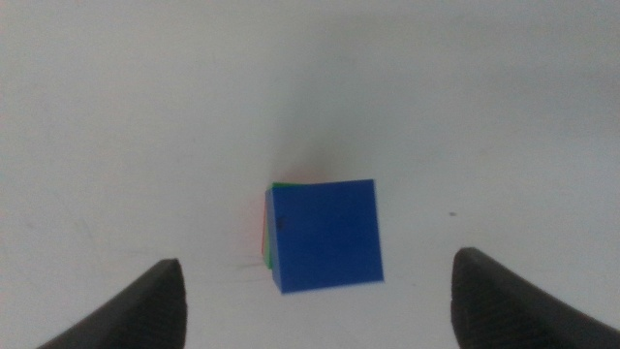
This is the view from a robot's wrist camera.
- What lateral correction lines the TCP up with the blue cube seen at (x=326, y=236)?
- right 0.5 cm
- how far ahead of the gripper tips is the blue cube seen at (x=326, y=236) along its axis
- approximately 9.3 cm
